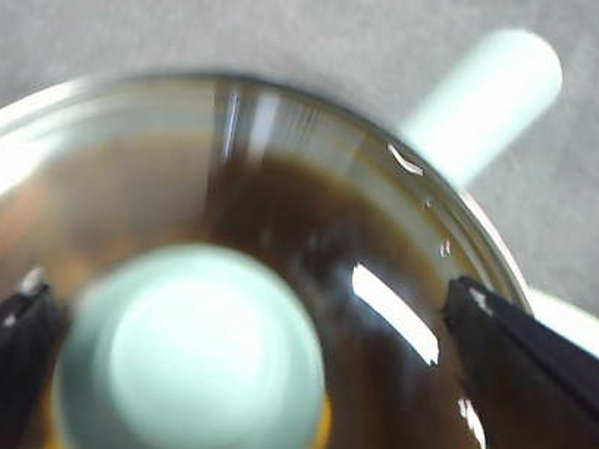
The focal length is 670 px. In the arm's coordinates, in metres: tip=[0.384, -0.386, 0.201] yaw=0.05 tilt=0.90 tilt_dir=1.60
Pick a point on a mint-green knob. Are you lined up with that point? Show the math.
Mint-green knob: pixel (190, 369)
Spot straight below the gripper: (257, 301)
Gap right in the image ≈ -0.011 m
Gap up in the image ≈ -0.014 m
Image right, in the arm's axes = (cos(yaw), sin(yaw)) = (cos(0.05), sin(0.05)) = (0.999, 0.050)
Image up, in the arm's axes = (-sin(yaw), cos(yaw)) = (-0.050, 0.999)
Move = gap right × image right + gap up × image up = -0.011 × (0.999, 0.050) + (-0.014) × (-0.050, 0.999) = (-0.010, -0.015) m
New position = tip + move = (0.384, -0.386) + (-0.010, -0.015) = (0.374, -0.401) m
Distance to move = √((-0.010)² + (-0.015)²) = 0.018 m
Lined up (within 0.02 m)? 0.018 < 0.02, so yes
